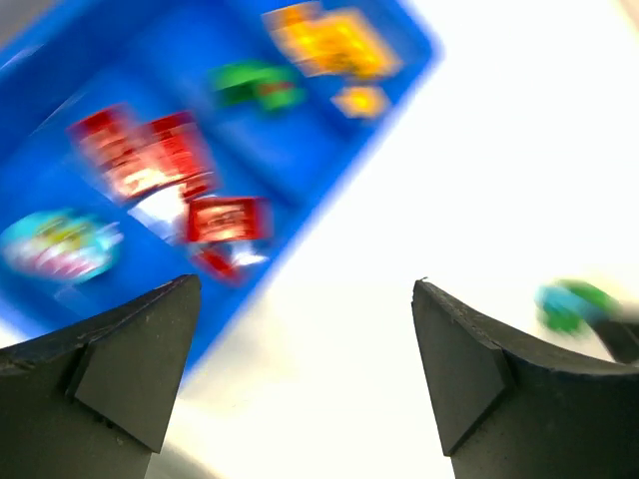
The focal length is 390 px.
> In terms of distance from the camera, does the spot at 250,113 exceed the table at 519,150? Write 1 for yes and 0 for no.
0
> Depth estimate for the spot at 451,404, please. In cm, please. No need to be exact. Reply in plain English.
Measured from the camera, the spot at 451,404 is 10 cm away.
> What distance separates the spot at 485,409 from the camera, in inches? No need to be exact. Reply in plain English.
The spot at 485,409 appears at a camera distance of 3 in.
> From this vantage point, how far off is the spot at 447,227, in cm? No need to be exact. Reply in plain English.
The camera sees the spot at 447,227 at a depth of 41 cm.
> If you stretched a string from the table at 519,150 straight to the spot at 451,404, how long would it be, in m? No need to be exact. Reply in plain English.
The 3D distance between the table at 519,150 and the spot at 451,404 comes to 0.43 m.
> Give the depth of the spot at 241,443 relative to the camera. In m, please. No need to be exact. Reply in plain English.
Seen from the camera, the spot at 241,443 lies at a depth of 0.34 m.
